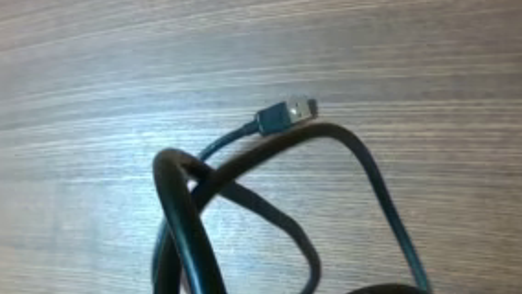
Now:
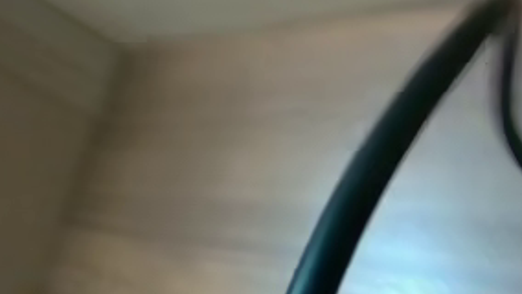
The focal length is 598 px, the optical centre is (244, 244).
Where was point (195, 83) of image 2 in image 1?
out of view
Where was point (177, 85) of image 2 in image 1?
out of view
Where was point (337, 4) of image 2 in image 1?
out of view
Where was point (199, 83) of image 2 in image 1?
out of view
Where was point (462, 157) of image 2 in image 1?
out of view
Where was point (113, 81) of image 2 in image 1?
out of view
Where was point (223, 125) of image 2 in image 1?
out of view
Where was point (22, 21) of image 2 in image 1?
out of view
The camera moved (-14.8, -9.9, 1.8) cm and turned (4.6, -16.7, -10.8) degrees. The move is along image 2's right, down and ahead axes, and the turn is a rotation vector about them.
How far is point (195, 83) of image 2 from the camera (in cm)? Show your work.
In image 1: out of view, so can't triangulate
Depth ≈ 75.4 cm
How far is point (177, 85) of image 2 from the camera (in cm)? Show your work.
In image 1: out of view, so can't triangulate
Depth ≈ 78.2 cm
